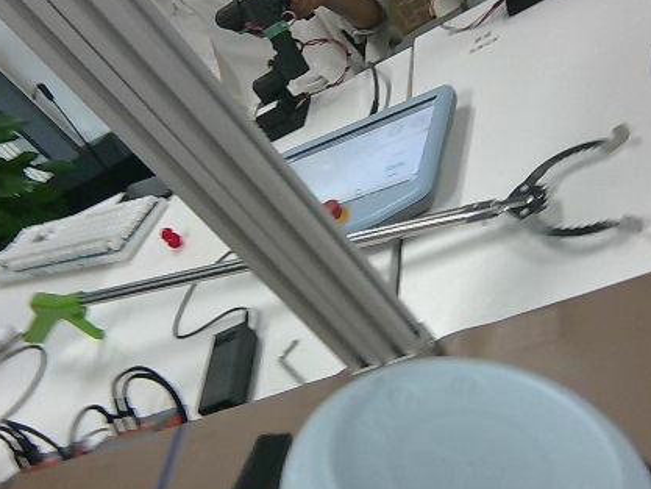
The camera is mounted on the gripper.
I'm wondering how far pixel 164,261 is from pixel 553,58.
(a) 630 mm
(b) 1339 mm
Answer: (a) 630 mm
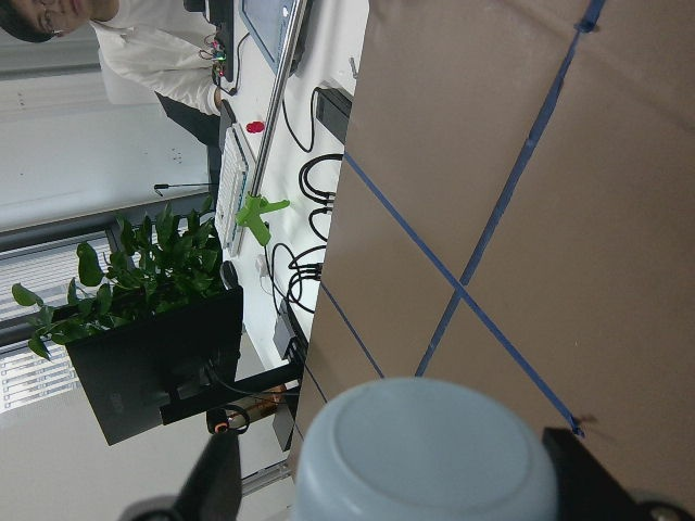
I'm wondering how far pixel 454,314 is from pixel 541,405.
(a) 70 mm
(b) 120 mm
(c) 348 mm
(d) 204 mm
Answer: (b) 120 mm
